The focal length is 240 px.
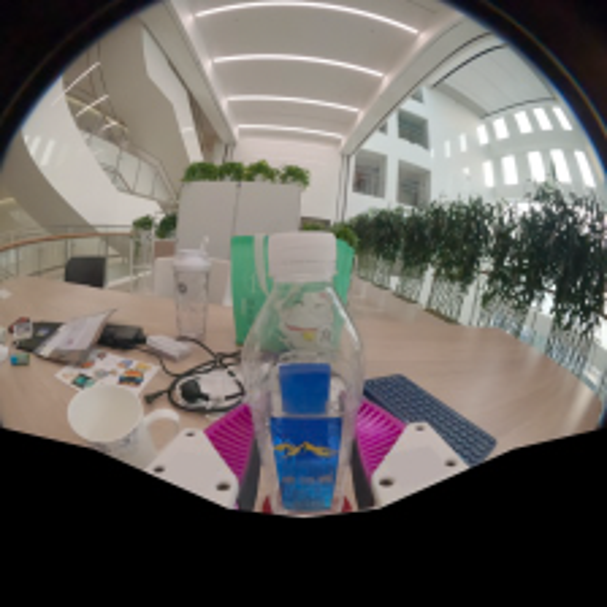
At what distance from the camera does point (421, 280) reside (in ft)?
10.417

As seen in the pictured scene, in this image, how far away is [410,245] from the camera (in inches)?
127.29

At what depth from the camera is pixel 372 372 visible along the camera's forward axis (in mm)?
483

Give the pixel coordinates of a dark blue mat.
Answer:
(429, 421)

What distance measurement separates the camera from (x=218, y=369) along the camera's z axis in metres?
0.410

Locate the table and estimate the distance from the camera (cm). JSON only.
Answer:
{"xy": [462, 353], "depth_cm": 62.6}

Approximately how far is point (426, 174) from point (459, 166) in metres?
1.293

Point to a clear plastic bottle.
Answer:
(299, 380)

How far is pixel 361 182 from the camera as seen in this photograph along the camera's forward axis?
6.368 m

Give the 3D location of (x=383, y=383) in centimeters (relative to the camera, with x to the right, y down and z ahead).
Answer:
(15.0, 15.5, 41.8)

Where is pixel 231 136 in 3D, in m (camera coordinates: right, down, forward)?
(-2.451, -5.527, 6.186)

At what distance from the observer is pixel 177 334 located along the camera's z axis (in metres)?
0.524

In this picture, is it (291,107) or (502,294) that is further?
(291,107)

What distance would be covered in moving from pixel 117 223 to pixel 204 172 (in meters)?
2.446

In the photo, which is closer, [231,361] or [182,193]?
[231,361]

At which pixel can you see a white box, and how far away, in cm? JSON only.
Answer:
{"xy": [169, 348], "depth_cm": 42.7}

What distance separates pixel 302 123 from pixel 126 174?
546.3 cm

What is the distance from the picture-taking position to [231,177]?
2.656 metres

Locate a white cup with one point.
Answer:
[104, 415]

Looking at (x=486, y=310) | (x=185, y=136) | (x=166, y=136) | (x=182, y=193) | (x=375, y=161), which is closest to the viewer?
(x=486, y=310)

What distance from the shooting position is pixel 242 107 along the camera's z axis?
494.4cm

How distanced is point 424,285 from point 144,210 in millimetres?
5786

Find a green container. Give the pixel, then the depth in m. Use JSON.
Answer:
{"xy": [250, 288], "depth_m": 0.507}
